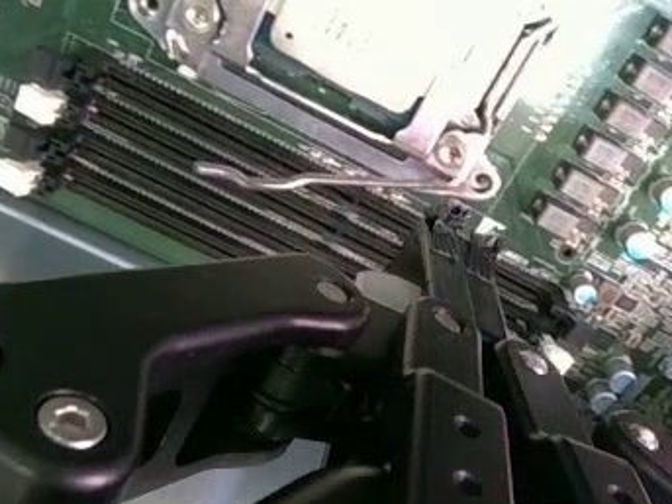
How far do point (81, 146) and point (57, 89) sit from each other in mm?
17

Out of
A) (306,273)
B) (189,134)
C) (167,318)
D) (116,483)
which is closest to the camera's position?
(116,483)

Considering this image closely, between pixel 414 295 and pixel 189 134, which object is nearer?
pixel 414 295

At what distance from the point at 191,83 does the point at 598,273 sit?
0.398ft

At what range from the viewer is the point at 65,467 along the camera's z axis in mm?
68

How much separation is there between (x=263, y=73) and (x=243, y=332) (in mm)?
113

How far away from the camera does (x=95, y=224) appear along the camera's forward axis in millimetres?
218

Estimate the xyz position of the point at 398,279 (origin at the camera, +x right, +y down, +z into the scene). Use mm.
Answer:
(11, 5, 137)

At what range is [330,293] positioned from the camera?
113 millimetres

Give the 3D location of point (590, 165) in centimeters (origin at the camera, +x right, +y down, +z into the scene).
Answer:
(6.6, -2.2, 19.9)

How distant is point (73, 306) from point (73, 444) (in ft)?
0.070

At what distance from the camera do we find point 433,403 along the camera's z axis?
9.4 cm

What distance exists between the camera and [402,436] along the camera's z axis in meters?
0.090

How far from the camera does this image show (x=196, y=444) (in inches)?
4.14

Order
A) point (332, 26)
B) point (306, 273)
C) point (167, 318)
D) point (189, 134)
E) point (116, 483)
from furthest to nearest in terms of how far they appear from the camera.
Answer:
1. point (189, 134)
2. point (332, 26)
3. point (306, 273)
4. point (167, 318)
5. point (116, 483)

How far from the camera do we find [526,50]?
0.615 ft

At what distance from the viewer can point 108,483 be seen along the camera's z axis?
0.229ft

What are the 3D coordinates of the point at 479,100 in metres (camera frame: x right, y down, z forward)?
(0.035, -0.037, 0.192)

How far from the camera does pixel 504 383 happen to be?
11.7cm

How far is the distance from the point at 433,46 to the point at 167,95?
0.067m

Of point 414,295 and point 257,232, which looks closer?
point 414,295

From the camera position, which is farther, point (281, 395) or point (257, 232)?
point (257, 232)

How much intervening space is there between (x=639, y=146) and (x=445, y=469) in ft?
0.471
